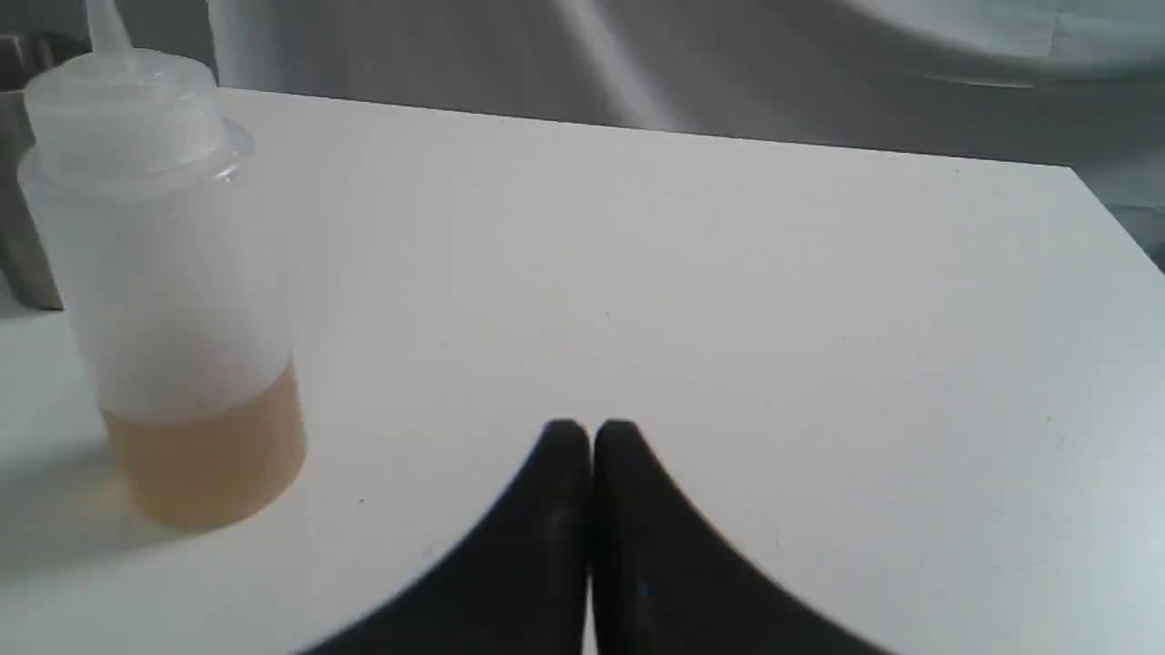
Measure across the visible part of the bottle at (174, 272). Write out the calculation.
True size: about 17.9 cm
Edges: (94, 50), (260, 510)
Apparent size = sqrt((260 - 94)^2 + (510 - 50)^2) = 489 px
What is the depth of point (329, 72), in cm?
137.2
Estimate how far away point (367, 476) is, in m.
0.35
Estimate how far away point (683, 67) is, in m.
1.28
